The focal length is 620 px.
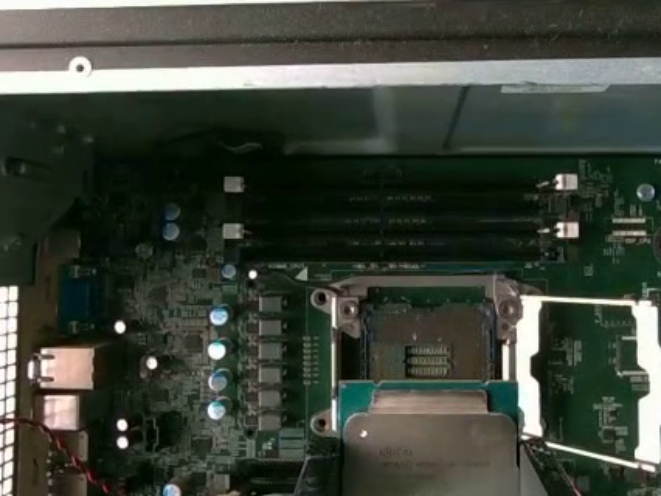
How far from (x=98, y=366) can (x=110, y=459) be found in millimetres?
46

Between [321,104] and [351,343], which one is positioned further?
[351,343]

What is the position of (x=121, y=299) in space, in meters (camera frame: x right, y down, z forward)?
(-0.095, 0.023, 0.291)

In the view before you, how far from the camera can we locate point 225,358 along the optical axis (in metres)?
0.28

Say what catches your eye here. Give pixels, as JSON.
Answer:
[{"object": "cpu cover", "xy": [650, 372]}]

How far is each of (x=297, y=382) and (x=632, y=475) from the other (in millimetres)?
153

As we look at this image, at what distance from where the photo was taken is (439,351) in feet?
0.89

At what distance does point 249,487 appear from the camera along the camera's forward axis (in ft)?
0.90

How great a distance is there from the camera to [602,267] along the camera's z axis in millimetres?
265

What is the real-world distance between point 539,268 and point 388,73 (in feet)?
0.55

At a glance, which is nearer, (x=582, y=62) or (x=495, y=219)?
(x=582, y=62)

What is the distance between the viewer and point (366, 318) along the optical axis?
274 millimetres

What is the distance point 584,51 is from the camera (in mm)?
123

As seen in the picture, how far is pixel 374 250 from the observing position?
10.85 inches

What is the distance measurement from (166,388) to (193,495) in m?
0.05

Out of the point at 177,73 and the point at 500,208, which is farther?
the point at 500,208

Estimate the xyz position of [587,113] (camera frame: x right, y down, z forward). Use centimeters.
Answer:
(8.7, -4.5, 19.8)

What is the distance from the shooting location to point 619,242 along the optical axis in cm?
26.4
